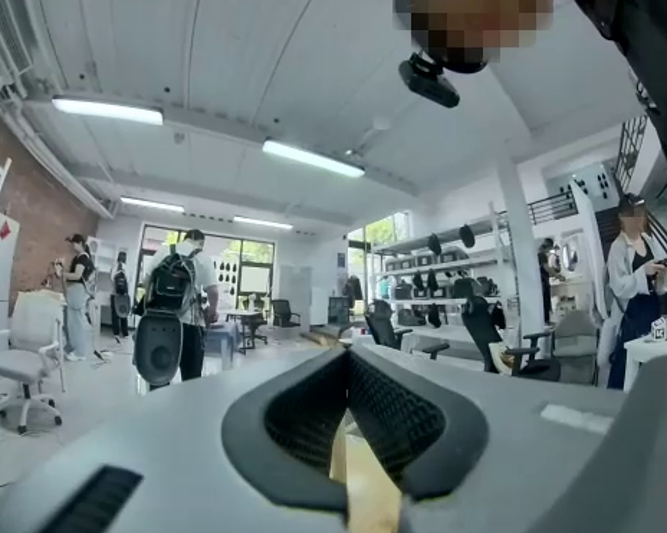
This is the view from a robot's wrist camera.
Say the depth of the surface at (314,277).
1: 6.2 meters
2: 3.6 meters
3: 2.1 meters
4: 10.6 meters
1
2 meters — is the surface at (269,354) closer than that to the camera?
1: Yes
2: No
2
How do the surface at (180,99) and the surface at (325,242) compare, which is closer to the camera?
1: the surface at (325,242)
2: the surface at (180,99)
2
distance the surface at (355,141) and the surface at (180,99)
1: 2.0 meters
2: 1.4 meters
1
